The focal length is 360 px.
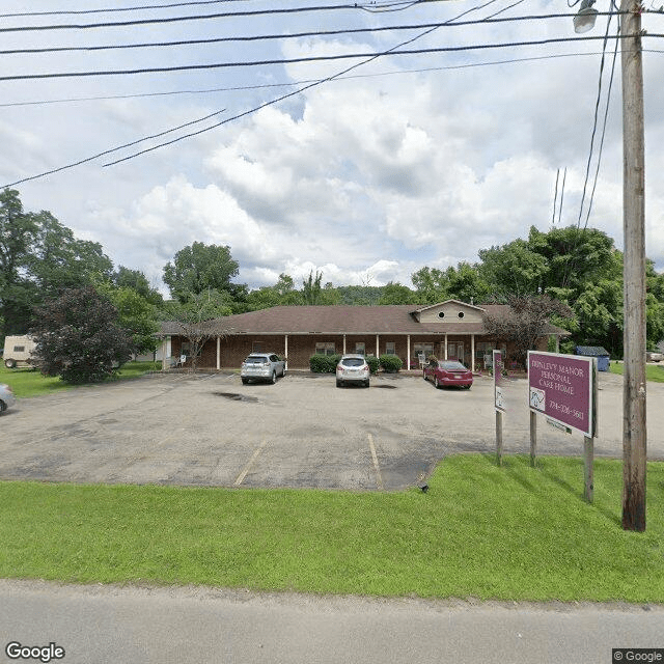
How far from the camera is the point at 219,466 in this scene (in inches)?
291

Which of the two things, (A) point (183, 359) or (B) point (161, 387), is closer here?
(B) point (161, 387)

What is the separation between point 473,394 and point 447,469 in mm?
11328

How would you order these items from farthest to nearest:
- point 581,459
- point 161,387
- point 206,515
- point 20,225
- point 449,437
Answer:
point 20,225 → point 161,387 → point 449,437 → point 581,459 → point 206,515

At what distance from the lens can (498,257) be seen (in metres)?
44.1

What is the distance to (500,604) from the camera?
11.7 feet

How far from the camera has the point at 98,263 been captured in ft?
204

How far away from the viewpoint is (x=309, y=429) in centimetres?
1043

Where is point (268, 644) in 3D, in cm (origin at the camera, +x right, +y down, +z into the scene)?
(-53, 262, 305)

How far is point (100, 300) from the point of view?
22625 mm

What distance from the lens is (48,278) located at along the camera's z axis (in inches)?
1901

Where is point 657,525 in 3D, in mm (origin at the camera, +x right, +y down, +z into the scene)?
(4502, 2678, 5031)

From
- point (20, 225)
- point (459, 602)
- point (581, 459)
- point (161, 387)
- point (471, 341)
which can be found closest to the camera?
point (459, 602)

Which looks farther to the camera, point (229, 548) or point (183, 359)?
point (183, 359)

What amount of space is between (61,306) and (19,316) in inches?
1471

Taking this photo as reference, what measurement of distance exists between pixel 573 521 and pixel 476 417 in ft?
23.7

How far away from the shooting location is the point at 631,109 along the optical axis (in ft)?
16.7

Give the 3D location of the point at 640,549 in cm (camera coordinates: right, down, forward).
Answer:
(379, 267, 446)

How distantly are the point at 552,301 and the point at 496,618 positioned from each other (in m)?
26.0

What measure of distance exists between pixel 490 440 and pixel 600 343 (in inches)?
1522

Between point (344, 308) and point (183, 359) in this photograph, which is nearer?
point (183, 359)

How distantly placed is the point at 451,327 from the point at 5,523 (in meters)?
27.6

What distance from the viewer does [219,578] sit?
12.6 ft
